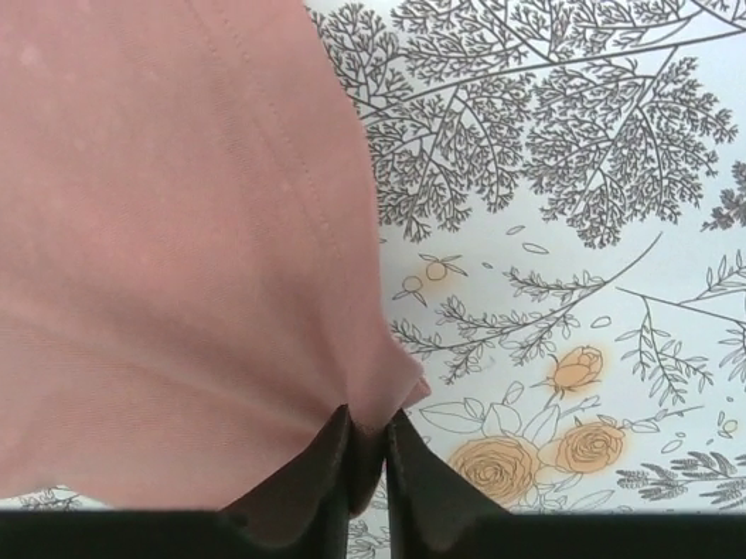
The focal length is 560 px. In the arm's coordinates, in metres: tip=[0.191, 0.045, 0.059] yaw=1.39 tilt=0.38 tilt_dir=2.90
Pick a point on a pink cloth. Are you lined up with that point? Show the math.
Pink cloth: at (152, 312)
Going straight down, the gripper lands at: (369, 417)
Offset right in the picture ≈ -0.068 m
Offset up in the picture ≈ 0.015 m
Picture right, in the arm's axes = (cos(yaw), sin(yaw)) = (cos(1.39), sin(1.39)) = (0.180, 0.984)
Picture up, in the arm's axes = (-sin(yaw), cos(yaw)) = (-0.984, 0.180)
Move = offset right × picture right + offset up × picture up = -0.068 × (0.180, 0.984) + 0.015 × (-0.984, 0.180) = (-0.027, -0.064) m
Goal = tip + move = (0.191, 0.045) + (-0.027, -0.064) = (0.164, -0.019) m
Length of the move = √((-0.027)² + (-0.064)²) = 0.069 m
Lined up (within 0.02 m)? 0.069 ≥ 0.02, so no
